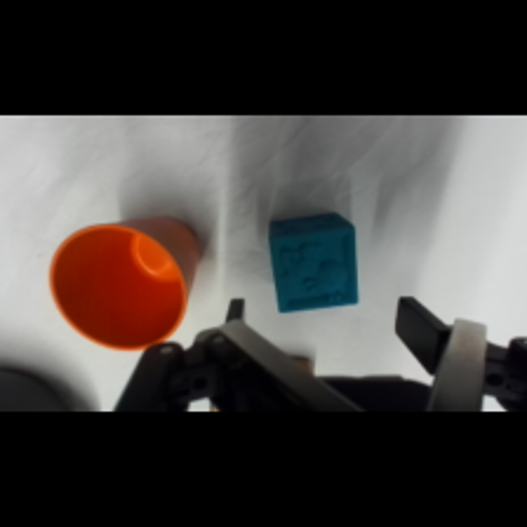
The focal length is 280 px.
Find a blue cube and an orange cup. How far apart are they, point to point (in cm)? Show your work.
Blue cube: pixel (314, 262), depth ≈ 18.7 cm
Orange cup: pixel (121, 283), depth ≈ 21.4 cm
Gap in the image plane ≈ 14.1 cm
Depth gap = 21.4 - 18.7 = 2.7 cm
Total distance = √(gap in the image plane² + depth gap²) = √(14.1² + 2.7²) = 14.4 cm
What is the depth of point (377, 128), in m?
0.206
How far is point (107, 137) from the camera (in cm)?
21.2
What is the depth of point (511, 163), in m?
0.212
